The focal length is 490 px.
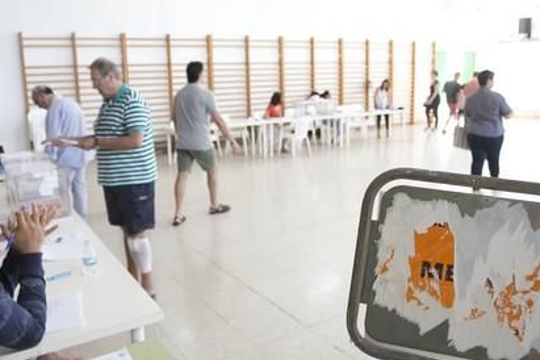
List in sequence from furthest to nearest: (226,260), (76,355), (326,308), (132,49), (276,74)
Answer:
(276,74)
(132,49)
(226,260)
(326,308)
(76,355)

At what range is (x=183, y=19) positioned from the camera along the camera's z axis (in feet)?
29.1

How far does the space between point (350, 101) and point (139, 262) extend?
31.6 ft

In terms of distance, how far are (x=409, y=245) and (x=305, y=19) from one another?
1030 cm

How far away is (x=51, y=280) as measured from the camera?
1744 millimetres

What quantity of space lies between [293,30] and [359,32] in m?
1.95

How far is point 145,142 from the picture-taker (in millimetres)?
2812

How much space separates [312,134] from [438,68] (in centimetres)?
516

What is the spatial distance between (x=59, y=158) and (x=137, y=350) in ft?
9.52

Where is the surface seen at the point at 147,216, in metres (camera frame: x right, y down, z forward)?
(-0.72, 0.21, 2.82)

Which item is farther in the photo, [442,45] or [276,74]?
[442,45]

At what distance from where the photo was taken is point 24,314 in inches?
47.1

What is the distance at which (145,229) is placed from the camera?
111 inches

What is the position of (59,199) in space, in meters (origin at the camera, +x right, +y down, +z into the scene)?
(-1.29, 0.12, 2.90)

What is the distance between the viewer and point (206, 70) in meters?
9.33

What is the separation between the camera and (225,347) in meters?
2.52

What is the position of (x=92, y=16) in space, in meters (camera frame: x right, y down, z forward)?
(-2.91, -2.67, 7.89)

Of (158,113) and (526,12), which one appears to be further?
(526,12)

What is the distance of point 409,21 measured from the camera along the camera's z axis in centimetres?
1258

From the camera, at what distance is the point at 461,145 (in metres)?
5.98

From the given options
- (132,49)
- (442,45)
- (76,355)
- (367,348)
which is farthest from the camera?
(442,45)

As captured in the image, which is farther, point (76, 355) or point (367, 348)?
point (76, 355)

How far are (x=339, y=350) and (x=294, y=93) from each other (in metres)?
8.69
